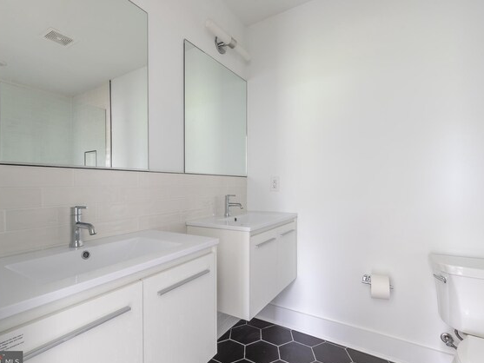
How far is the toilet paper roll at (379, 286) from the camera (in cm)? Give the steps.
Edge pixels: (380, 274), (380, 299)
Physical size ≈ 16.3 cm
Size in pixels = 299 - 274 = 25 px
Focal length ≈ 250 px
Distance = focal length * physical size / size in pixels = 250 * 16.3 / 25 = 163.0 cm
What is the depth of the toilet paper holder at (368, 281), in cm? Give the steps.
Edge pixels: (361, 280), (393, 287)
Physical size ≈ 23.5 cm
Size in pixels = sqrt((393 - 361)^2 + (287 - 280)^2) = 33 px
Distance = focal length * physical size / size in pixels = 250 * 23.5 / 33 = 178.0 cm
